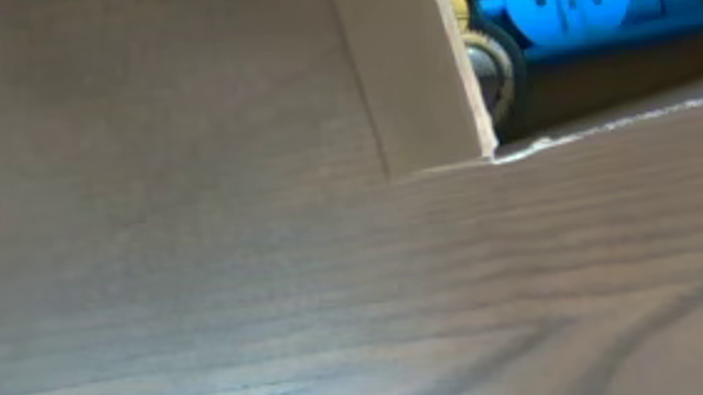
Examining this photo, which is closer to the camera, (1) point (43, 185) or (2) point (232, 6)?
(1) point (43, 185)

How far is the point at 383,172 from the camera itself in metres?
0.34

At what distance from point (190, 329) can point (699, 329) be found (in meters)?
0.22

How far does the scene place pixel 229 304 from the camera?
0.32 meters

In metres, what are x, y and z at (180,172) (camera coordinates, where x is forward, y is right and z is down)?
(0.317, -0.069, -0.010)

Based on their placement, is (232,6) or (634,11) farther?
(634,11)

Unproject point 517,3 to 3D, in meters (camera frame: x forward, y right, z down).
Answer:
(0.324, 0.063, -0.075)

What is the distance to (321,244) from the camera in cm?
33.0

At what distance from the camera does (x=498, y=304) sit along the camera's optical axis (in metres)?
0.35

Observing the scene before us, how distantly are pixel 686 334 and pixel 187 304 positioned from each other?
21.5cm

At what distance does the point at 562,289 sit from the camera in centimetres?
35.5

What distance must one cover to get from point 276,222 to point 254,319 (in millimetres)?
40

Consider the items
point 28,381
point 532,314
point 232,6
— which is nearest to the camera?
point 28,381

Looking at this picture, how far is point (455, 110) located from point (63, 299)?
167 mm

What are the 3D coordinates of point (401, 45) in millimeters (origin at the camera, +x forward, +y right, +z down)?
(275, 16, -51)

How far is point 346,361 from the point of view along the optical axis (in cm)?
33.1

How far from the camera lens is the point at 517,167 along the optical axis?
1.158ft

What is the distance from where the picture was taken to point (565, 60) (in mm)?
352

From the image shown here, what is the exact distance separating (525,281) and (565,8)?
112 millimetres

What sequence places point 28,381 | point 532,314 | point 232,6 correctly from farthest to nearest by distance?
point 532,314
point 232,6
point 28,381

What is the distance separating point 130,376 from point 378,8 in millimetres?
168

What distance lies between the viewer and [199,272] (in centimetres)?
31.7

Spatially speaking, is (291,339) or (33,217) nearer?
(33,217)
